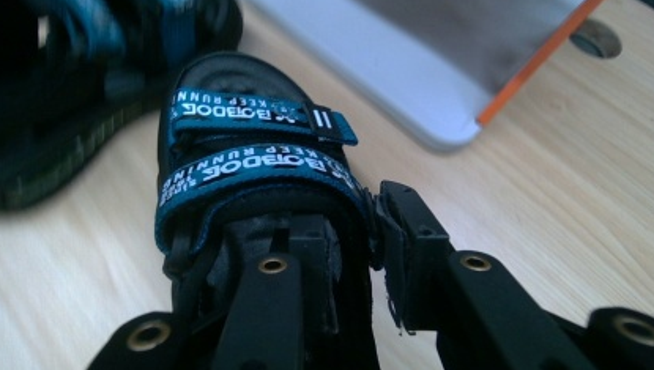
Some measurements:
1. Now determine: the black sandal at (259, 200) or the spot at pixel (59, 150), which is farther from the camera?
spot at pixel (59, 150)
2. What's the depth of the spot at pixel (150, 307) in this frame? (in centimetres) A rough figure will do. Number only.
17
